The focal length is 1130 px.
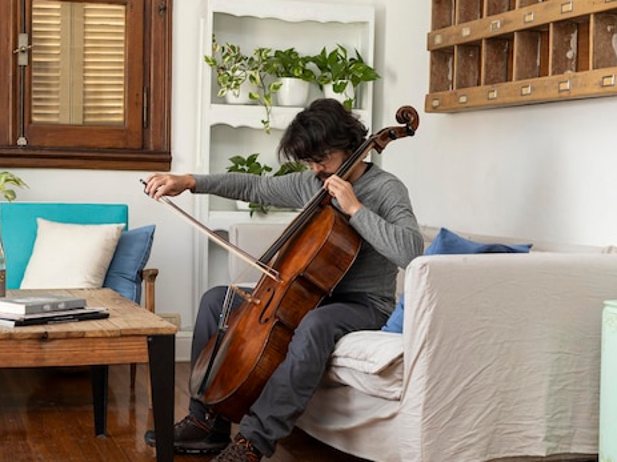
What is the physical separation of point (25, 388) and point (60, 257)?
0.57 m

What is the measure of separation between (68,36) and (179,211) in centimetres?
226

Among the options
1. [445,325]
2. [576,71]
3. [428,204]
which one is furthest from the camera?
[428,204]

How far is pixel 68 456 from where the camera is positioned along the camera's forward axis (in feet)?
11.2

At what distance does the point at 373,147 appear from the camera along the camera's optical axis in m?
3.31

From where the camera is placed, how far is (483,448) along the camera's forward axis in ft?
9.44

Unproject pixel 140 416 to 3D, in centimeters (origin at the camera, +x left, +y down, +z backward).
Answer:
(60, 66, -402)

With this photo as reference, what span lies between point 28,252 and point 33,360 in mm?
2030

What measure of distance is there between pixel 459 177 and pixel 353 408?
174 cm

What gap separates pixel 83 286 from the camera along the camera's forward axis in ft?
14.4

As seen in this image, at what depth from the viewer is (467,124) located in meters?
4.56

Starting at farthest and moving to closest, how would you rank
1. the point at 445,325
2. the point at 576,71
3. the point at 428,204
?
the point at 428,204, the point at 576,71, the point at 445,325

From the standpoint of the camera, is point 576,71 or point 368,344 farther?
point 576,71

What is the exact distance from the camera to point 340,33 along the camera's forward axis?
18.3 ft

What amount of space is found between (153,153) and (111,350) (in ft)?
8.80

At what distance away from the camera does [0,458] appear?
11.0 feet

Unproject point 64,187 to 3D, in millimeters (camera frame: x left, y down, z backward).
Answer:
(1119, -202, -5201)

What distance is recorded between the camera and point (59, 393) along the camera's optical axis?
447 cm

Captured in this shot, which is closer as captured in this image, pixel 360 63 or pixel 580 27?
pixel 580 27

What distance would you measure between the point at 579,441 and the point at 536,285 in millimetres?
438

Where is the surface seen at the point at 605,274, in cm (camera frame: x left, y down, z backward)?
(-78, 12, -297)

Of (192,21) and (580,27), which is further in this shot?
(192,21)

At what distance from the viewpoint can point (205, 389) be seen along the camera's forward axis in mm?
3218
